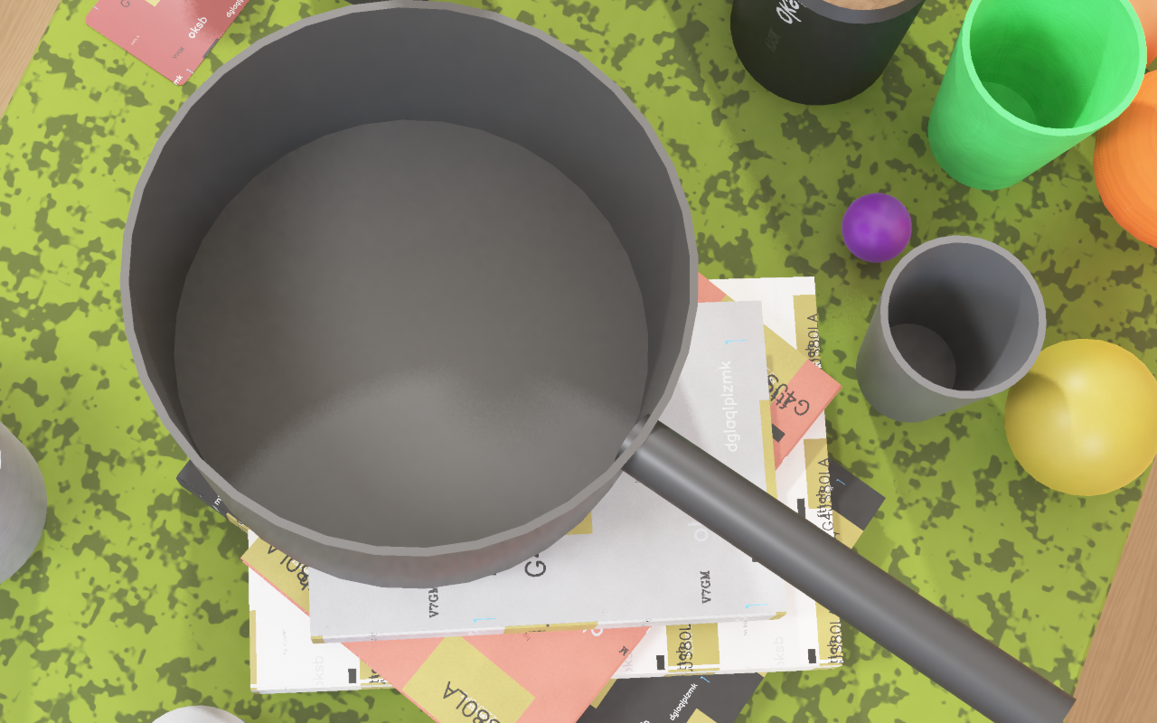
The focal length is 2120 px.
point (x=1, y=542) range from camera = 834 mm.
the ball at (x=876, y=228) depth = 916 mm.
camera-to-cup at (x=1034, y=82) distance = 947 mm.
